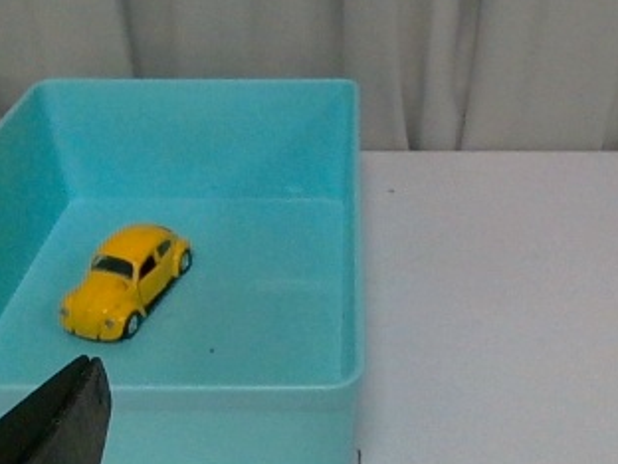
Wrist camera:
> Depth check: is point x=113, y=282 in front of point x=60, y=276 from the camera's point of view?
Yep.
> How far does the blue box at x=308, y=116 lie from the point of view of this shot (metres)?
0.579
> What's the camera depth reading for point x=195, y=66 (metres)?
0.626
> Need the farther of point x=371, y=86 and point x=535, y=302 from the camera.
point x=371, y=86
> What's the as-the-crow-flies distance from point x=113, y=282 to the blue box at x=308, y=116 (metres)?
0.192
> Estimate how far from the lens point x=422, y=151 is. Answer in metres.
0.674
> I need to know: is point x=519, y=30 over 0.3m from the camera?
Yep.
